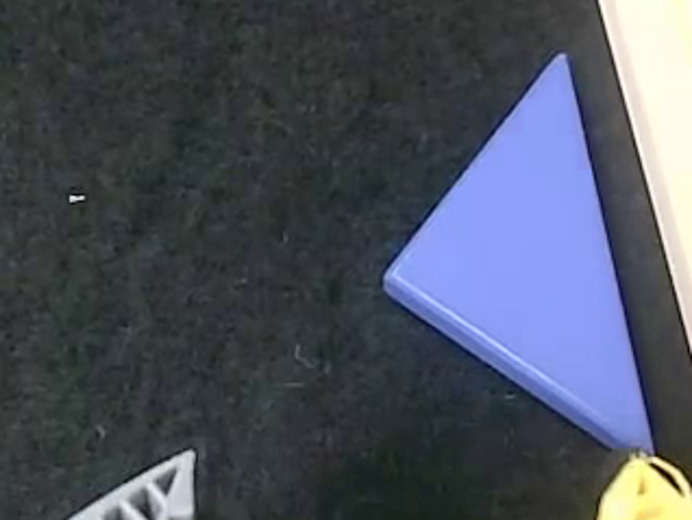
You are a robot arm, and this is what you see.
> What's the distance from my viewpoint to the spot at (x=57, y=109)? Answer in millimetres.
Approximately 174 mm.
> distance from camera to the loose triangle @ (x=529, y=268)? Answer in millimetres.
Approximately 154 mm.
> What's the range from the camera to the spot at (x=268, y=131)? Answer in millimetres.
Approximately 170 mm.
